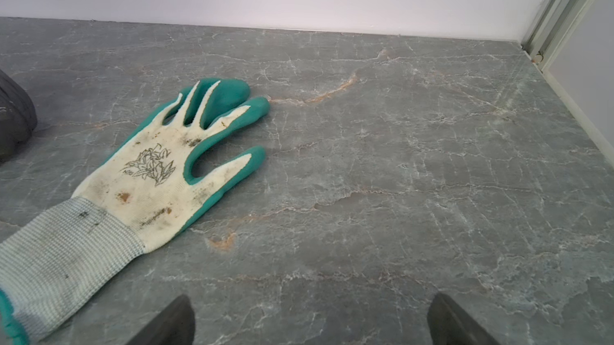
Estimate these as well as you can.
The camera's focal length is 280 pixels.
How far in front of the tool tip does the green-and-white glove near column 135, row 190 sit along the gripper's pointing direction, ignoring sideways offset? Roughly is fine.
~10 cm.
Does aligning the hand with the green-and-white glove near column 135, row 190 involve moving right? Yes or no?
No.
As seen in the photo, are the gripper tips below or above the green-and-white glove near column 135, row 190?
Below.
